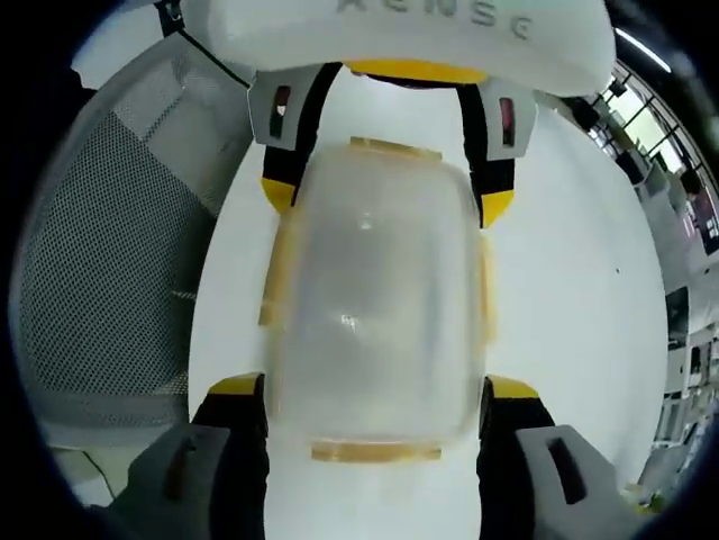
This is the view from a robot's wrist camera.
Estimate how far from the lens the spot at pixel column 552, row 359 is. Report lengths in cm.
About 18.9 cm
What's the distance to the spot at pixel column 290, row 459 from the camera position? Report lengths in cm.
About 13.8 cm
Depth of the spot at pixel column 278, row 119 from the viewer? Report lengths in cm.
About 8.6 cm
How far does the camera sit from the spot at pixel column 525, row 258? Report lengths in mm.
About 218 mm
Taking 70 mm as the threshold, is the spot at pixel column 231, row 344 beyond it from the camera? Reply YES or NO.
YES
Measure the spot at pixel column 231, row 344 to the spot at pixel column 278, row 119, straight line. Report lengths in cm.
About 16.1 cm
